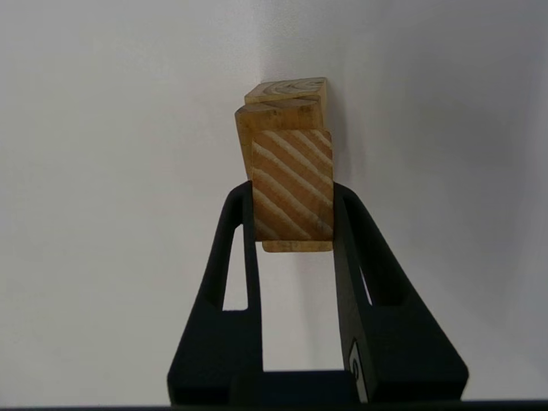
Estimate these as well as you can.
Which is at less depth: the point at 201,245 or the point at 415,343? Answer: the point at 415,343
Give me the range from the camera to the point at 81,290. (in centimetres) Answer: 26.3 cm
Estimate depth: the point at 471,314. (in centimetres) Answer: 20.1 cm
